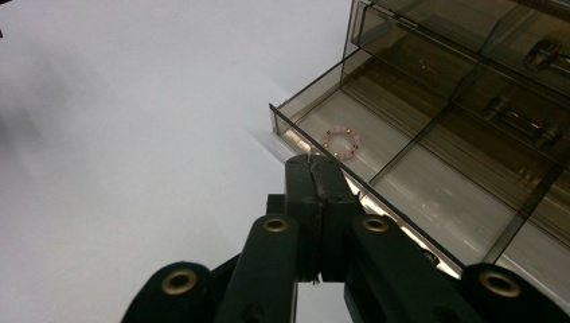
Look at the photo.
In camera coordinates, point (32,288) has a depth of 16.6 cm.
Depth-wise, of point (50,133) and point (231,45), the nearer is point (50,133).
The Euclidean distance from point (50,133) to point (425,31) measures 27.3 cm.
